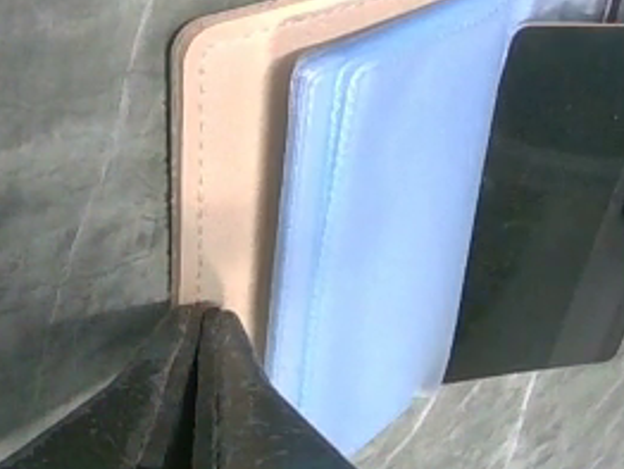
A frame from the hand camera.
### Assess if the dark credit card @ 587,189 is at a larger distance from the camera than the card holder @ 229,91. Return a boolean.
true

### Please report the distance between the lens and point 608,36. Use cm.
~17.2cm

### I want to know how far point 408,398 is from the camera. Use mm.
~201mm

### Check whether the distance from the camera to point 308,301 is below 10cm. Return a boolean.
false

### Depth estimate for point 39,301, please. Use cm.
~13.0cm

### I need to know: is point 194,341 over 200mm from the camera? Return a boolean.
false

